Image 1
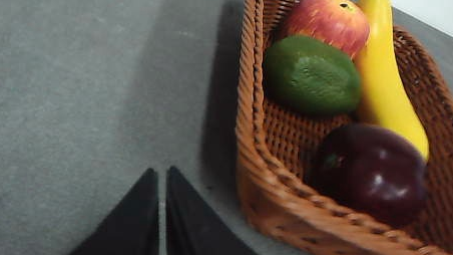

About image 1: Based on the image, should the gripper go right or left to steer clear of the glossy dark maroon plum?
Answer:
left
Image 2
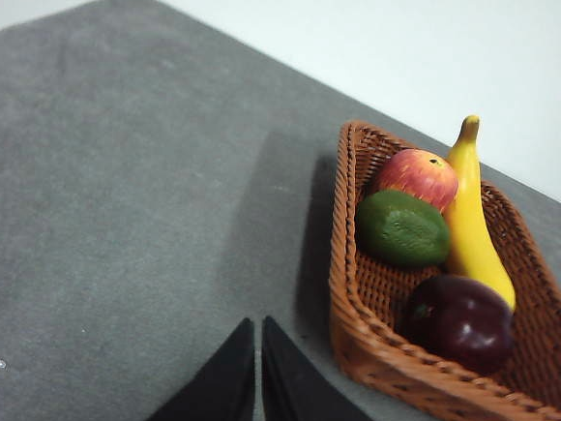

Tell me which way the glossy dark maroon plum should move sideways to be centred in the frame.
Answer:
left
